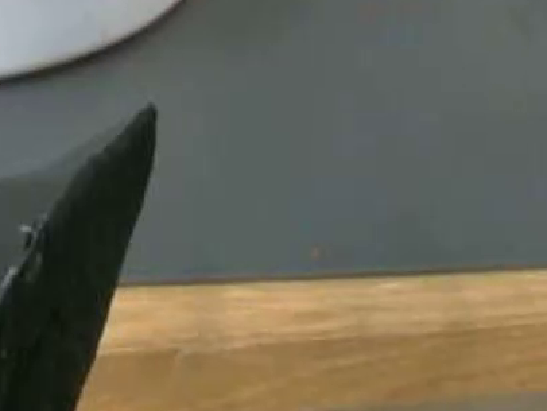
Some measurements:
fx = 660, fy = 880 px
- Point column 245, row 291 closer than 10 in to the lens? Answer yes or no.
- yes
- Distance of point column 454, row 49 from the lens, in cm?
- 25.7 cm
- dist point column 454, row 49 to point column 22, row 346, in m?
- 0.207 m
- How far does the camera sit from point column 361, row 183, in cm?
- 20.0 cm
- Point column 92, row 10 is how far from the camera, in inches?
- 8.4 in
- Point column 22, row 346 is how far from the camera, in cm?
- 8.9 cm
